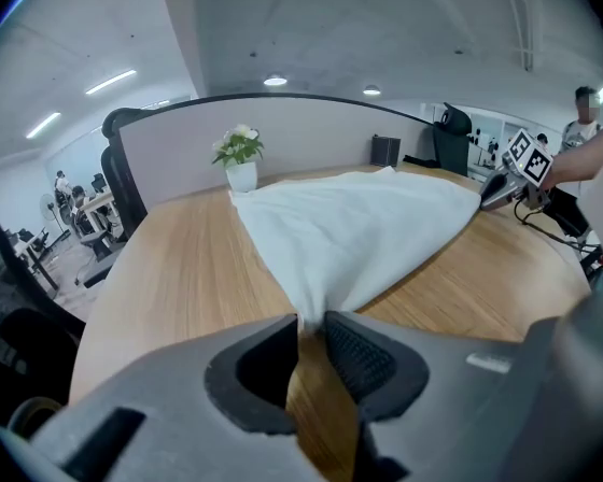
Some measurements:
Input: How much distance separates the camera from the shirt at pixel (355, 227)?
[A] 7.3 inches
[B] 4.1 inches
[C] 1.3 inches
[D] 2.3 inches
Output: A
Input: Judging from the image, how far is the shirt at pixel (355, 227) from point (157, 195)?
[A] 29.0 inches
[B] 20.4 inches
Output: B
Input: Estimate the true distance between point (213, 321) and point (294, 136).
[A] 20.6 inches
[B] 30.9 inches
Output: A
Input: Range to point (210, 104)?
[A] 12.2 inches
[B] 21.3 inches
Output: A
